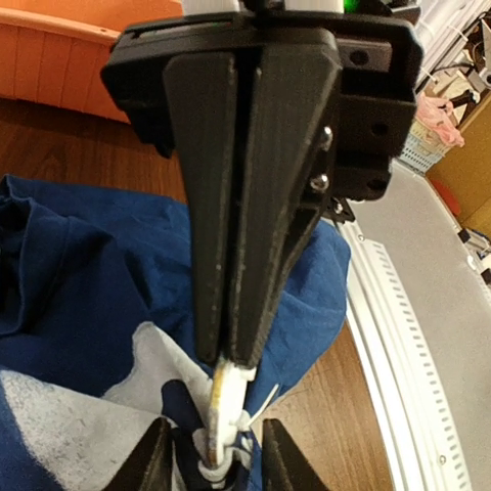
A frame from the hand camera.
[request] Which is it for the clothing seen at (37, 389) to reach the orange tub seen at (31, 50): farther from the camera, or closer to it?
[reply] Farther
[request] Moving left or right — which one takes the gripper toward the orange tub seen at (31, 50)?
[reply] Left
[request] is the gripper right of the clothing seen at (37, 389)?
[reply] Yes
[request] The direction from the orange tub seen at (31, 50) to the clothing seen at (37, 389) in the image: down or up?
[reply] Down
